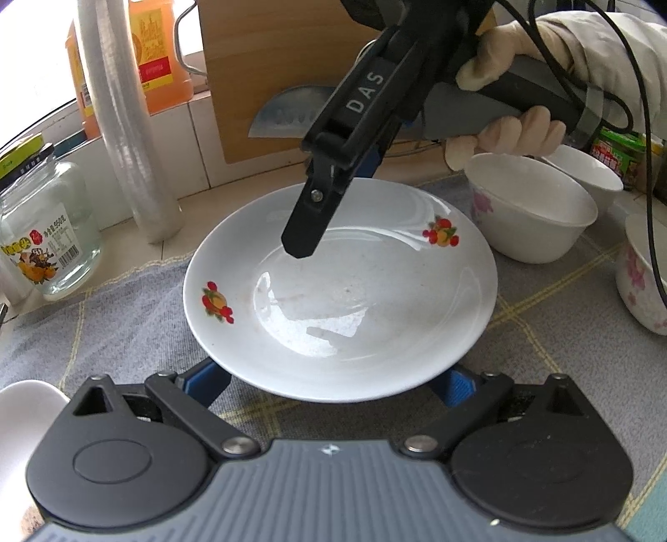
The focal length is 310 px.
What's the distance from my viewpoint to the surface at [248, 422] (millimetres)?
139 millimetres.
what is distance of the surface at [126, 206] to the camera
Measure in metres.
0.305 metres.
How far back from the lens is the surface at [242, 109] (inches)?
9.0 inches.
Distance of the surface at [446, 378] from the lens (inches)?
4.4 inches.
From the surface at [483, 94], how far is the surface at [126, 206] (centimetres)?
36.9 centimetres.
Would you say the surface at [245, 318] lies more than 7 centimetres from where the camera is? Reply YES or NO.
YES.
